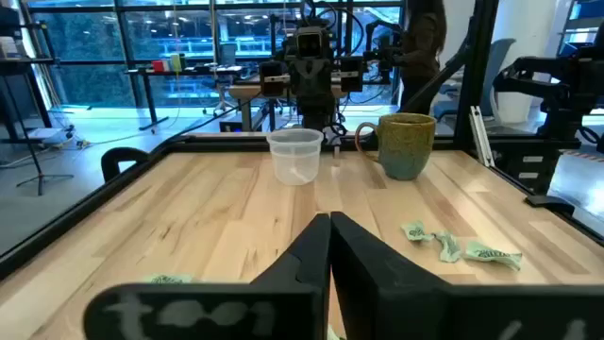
alignment offset from the tool axis to the green-white sachet near (478, 253) = Right: 20.3 centimetres, down: 16.4 centimetres
approach-axis distance from the fingertips to the green-white sachet near (478, 253) = 22.1 centimetres
